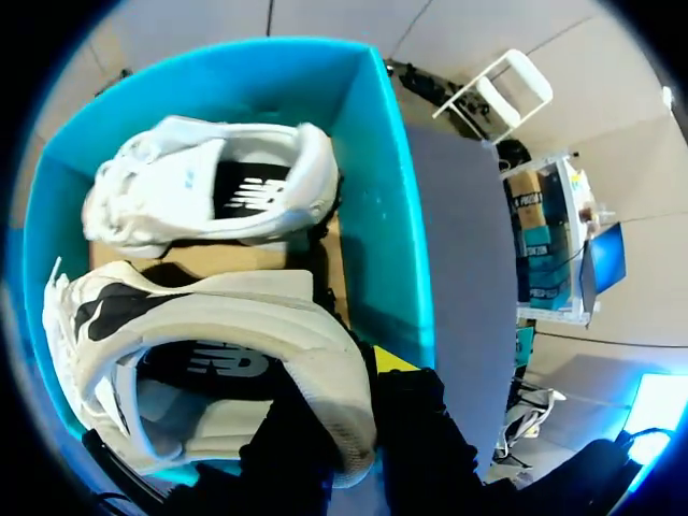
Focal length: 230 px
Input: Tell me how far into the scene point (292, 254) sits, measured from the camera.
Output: 223 millimetres.
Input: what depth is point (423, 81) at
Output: 1219 millimetres.
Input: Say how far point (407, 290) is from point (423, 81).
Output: 1811 millimetres.
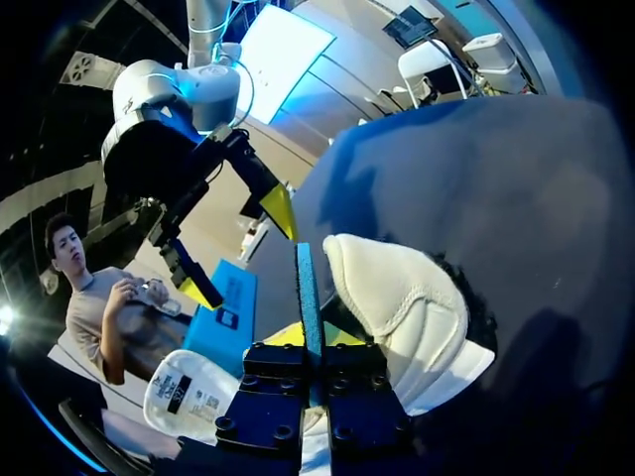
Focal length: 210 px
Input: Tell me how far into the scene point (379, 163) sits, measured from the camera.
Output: 374 millimetres.
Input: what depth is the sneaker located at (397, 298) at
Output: 72 millimetres.
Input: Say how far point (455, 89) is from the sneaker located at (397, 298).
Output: 2670 millimetres.
